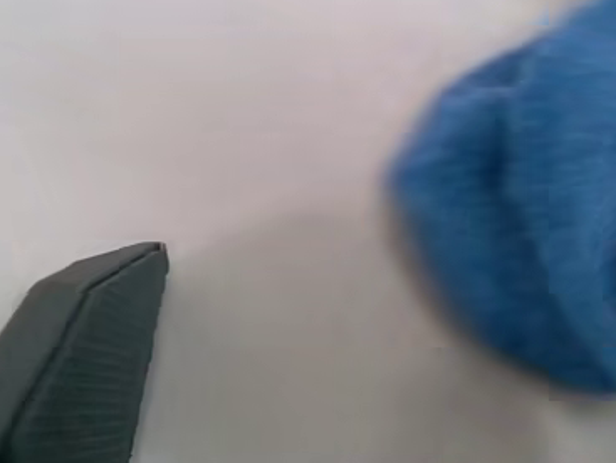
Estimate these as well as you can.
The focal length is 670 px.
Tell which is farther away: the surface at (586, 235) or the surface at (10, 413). the surface at (586, 235)
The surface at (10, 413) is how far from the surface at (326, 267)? around 6.6 centimeters
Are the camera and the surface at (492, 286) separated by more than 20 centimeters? no
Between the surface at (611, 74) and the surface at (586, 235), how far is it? around 3.6 centimeters
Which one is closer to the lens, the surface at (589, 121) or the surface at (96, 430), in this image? the surface at (96, 430)
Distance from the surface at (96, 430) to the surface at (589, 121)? around 8.7 centimeters
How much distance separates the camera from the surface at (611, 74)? around 11.7 centimeters
